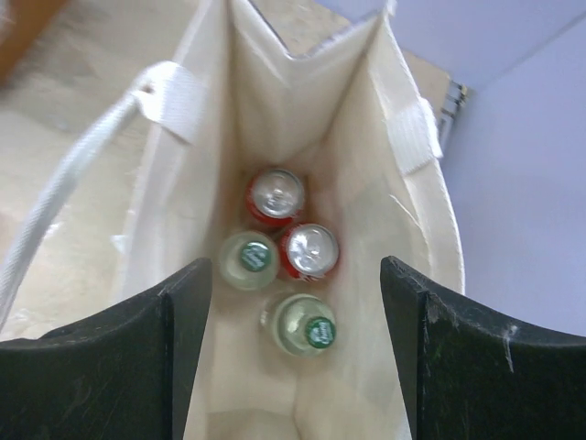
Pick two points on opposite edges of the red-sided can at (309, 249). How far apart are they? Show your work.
Actual size ≈ 6.0 cm
Edges: (309, 224), (309, 280)
Apparent size = 280 - 224 = 56 px
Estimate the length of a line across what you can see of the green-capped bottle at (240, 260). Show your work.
Actual size ≈ 5.5 cm
Edges: (219, 260), (278, 260)
Apparent size = 278 - 219 = 59 px
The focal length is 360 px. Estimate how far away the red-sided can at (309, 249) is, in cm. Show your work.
Distance from the camera = focal length · actual size / apparent size = 360 · 6.0 / 56 = 38.6 cm
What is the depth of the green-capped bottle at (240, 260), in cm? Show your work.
Distance from the camera = focal length · actual size / apparent size = 360 · 5.5 / 59 = 33.6 cm
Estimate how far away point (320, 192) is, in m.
0.45
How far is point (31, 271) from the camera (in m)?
0.41
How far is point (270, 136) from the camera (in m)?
0.34
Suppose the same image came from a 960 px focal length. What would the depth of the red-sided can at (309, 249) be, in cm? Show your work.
Distance from the camera = focal length · actual size / apparent size = 960 · 6.0 / 56 = 102.9 cm
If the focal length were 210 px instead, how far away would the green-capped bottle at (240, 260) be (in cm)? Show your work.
Distance from the camera = focal length · actual size / apparent size = 210 · 5.5 / 59 = 19.6 cm
